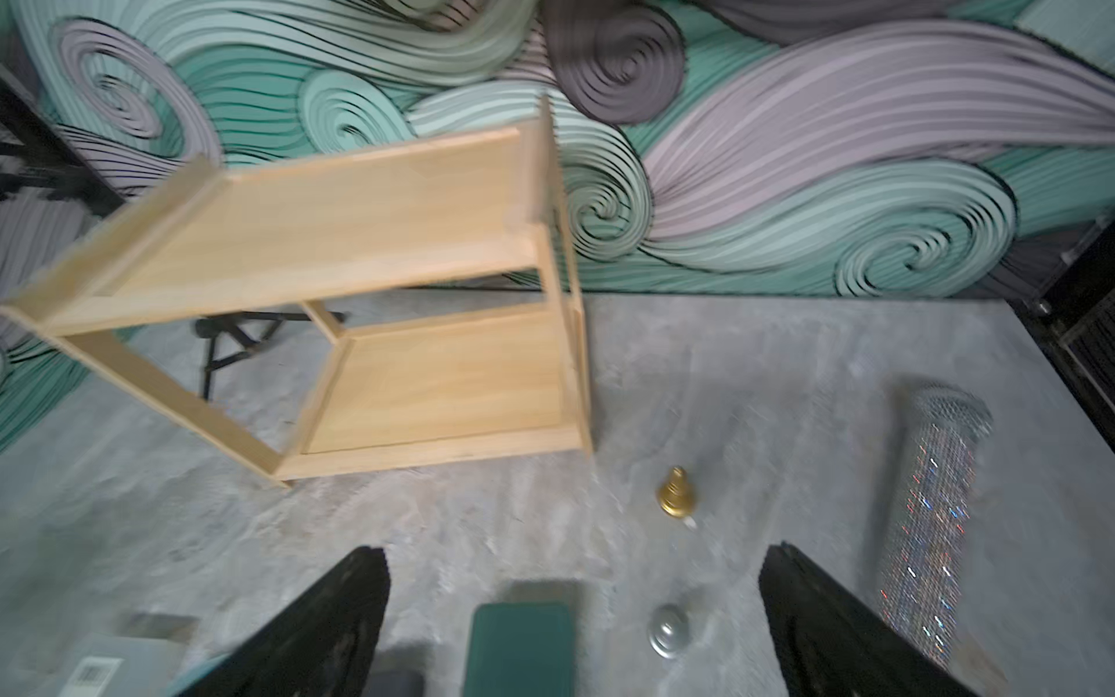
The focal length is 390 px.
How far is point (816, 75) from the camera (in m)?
0.34
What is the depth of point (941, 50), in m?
0.31
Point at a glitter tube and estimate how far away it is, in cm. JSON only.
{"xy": [950, 417], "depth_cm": 31.8}
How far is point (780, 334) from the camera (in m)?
0.41
